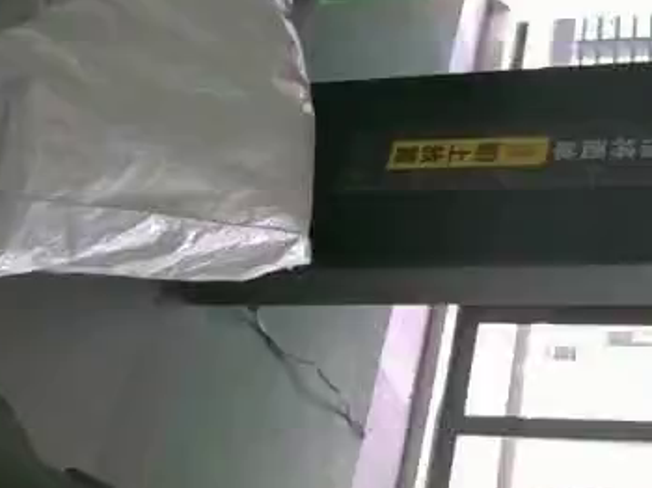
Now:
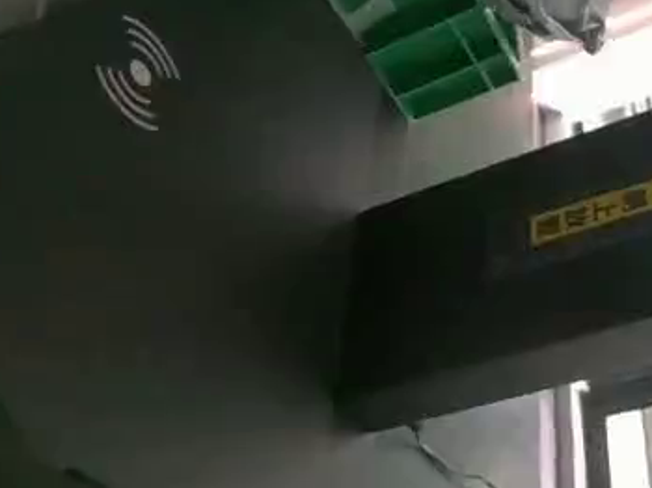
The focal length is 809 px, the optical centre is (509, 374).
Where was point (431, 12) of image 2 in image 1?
out of view
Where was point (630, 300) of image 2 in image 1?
[457, 246]
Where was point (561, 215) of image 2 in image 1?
[420, 147]
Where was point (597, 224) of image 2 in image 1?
[449, 165]
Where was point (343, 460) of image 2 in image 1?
[172, 329]
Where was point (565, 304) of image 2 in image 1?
[400, 235]
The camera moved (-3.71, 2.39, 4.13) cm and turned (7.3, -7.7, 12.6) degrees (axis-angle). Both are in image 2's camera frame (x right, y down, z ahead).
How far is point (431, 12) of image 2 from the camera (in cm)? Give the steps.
Same point in image 1: out of view, so can't triangulate
Depth by eye ≈ 61.5 cm
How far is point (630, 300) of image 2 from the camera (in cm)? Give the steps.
Same point in image 1: (457, 246)
Lens distortion: small
Corrected for the turn = (457, 246) rotated by (-7.3, 7.7, -12.6) degrees = (550, 352)
Disparity in x = 550 - 630 = -80 px
Pixels from centre = 550 - 509 = 41 px
Depth = (focal length × move right - pixels from centre × move ahead) / disparity = (809 × (-3.71) - 41 × 4.13) / (-80) = (-3001.39 - 169.33) / (-80) = -3170.72 / (-80) = 39.6 cm
